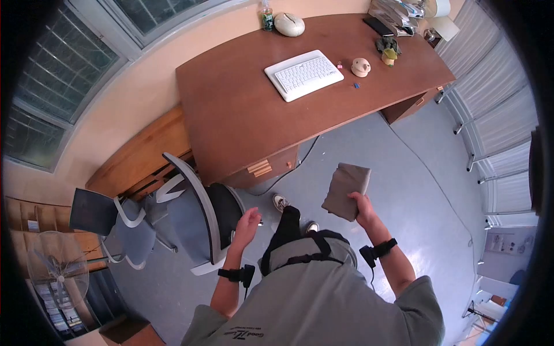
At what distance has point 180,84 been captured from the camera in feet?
2.701

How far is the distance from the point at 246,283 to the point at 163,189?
2.536 feet

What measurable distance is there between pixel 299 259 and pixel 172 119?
4.076ft

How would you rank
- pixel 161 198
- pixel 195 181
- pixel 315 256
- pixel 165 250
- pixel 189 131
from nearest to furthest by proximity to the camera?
pixel 315 256 < pixel 195 181 < pixel 189 131 < pixel 161 198 < pixel 165 250

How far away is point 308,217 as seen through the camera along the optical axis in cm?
138.2

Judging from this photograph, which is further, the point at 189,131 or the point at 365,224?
the point at 189,131

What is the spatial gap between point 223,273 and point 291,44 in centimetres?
108.4

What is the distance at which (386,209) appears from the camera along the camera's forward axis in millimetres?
1250

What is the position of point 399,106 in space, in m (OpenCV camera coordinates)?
(1.186, -0.612, 1.263)

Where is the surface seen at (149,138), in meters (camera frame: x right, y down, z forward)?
(-0.916, -0.246, 1.070)

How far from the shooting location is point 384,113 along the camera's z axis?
1.439 m

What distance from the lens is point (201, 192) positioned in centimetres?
54.5

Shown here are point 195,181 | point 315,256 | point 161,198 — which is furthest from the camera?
point 161,198

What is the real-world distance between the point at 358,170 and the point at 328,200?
0.143 m

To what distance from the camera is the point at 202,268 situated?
836 mm

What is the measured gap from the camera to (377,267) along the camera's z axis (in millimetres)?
379

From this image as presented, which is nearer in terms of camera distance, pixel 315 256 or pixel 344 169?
pixel 315 256

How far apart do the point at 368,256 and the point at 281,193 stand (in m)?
1.077

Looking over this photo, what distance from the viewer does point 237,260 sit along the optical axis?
447mm

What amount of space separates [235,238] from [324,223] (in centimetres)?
104.2

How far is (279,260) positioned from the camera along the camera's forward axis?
0.478 meters

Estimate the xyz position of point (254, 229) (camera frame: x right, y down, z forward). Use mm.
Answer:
(-54, 170, 501)

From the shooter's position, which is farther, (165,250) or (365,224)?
(165,250)
